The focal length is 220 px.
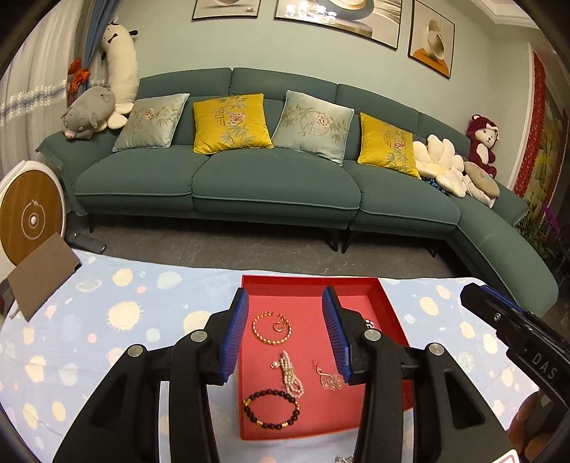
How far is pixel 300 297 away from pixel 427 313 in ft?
0.891

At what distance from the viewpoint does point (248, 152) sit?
102.7 cm

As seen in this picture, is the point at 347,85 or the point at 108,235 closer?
the point at 108,235

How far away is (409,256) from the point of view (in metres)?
1.185

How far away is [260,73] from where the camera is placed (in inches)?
44.49

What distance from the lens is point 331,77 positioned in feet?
4.011

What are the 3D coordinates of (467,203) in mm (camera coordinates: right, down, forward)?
(1166, -234, 1057)

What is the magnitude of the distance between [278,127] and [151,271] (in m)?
1.065

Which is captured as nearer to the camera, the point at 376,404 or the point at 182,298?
the point at 376,404

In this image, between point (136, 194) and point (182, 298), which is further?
point (136, 194)

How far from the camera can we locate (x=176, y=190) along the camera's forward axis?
2.597ft

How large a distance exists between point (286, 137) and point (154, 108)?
814 mm

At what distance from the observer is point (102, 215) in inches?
42.32

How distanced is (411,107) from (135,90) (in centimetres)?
208.6

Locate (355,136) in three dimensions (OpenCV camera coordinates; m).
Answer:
(0.425, -0.639, 1.216)

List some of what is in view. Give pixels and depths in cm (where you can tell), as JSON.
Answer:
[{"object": "shallow red tray", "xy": [387, 303], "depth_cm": 33.1}, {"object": "pink-gold earring", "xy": [330, 379], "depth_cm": 25.8}, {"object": "green sofa", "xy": [278, 178], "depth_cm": 86.6}, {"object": "dark bead bracelet", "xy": [271, 410]}, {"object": "gold chain bracelet", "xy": [273, 328]}, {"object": "blue spotted cloth", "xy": [118, 321], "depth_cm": 26.1}]

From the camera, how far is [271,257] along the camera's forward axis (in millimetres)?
1033

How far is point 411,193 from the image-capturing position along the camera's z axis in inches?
37.72
